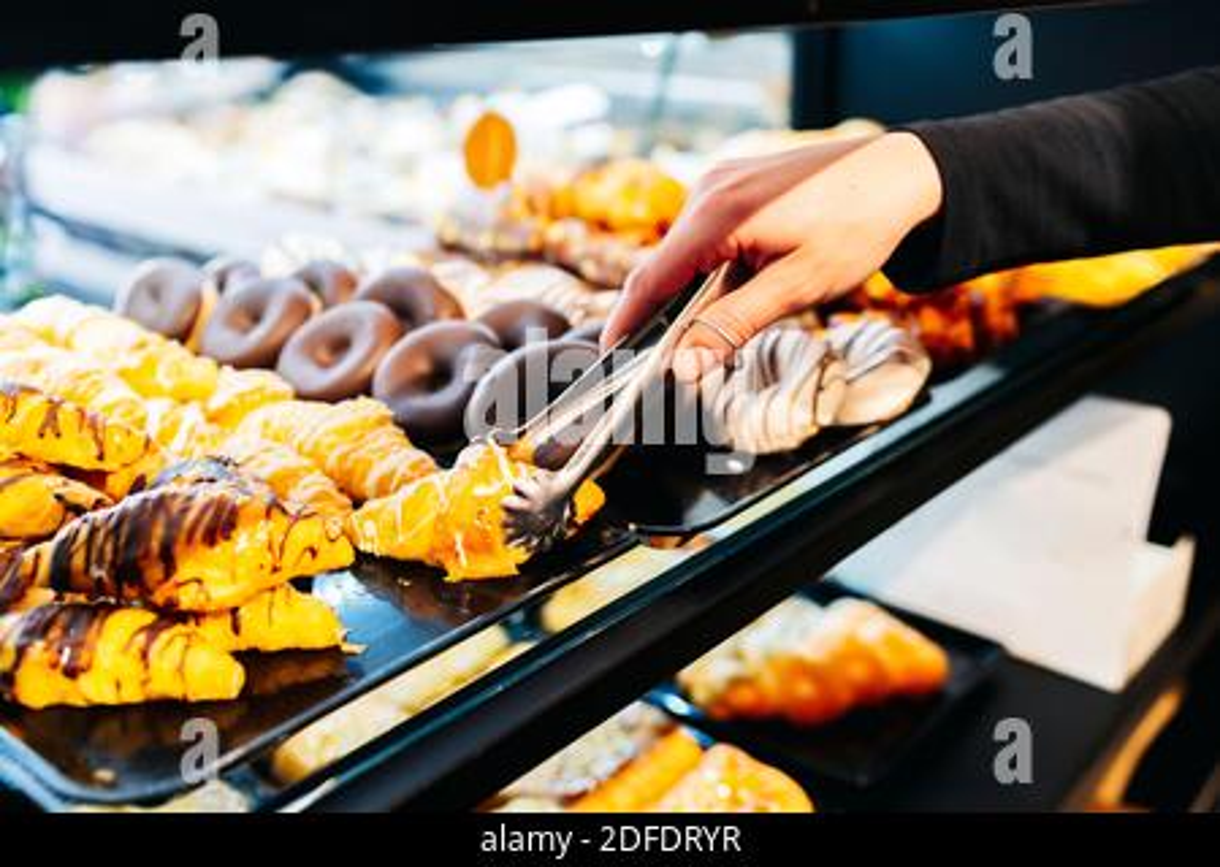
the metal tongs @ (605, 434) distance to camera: 81 centimetres
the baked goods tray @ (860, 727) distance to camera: 111 centimetres
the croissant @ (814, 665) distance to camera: 113 centimetres
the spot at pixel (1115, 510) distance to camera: 120 centimetres
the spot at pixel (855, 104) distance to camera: 146 centimetres
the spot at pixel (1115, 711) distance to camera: 118 centimetres
